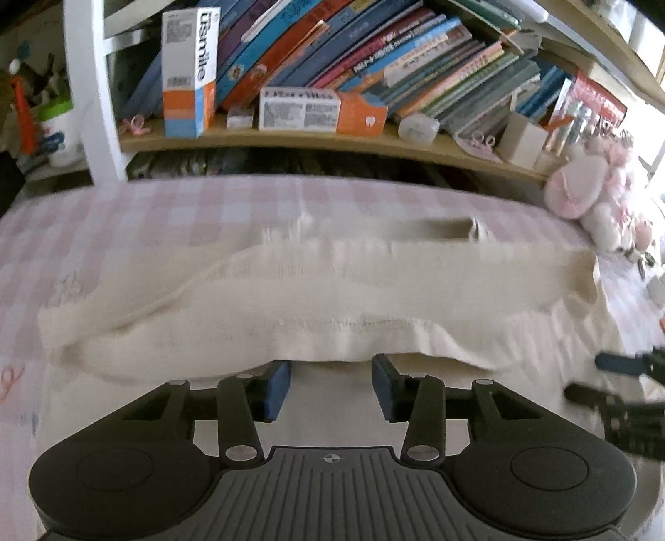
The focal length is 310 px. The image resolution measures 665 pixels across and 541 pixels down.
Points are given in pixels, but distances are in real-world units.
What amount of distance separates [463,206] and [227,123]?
0.282 metres

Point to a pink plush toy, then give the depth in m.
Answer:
(582, 192), 0.338 m

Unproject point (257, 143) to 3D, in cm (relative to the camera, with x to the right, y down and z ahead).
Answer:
(-8.2, -15.6, 30.6)

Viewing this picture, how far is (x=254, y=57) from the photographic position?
10.86 inches

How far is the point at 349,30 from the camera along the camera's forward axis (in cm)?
26.8

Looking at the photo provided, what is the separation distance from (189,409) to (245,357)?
0.084m

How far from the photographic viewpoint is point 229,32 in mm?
246

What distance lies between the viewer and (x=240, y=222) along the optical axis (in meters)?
0.257

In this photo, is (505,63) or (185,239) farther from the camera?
(505,63)

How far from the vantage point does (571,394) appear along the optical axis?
0.179m

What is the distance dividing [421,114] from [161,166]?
346mm

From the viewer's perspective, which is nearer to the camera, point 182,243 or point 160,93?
point 182,243

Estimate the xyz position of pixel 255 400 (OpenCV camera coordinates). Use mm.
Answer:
(-25, 36, 94)

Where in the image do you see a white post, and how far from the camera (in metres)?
(100,104), 0.206 metres

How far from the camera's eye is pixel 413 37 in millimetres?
272

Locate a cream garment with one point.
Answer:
[333, 300]

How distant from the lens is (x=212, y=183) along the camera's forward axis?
0.953ft

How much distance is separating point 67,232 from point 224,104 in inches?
9.15

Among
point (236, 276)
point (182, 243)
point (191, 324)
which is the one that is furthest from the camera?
point (182, 243)

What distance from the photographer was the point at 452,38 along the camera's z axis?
28.9 centimetres
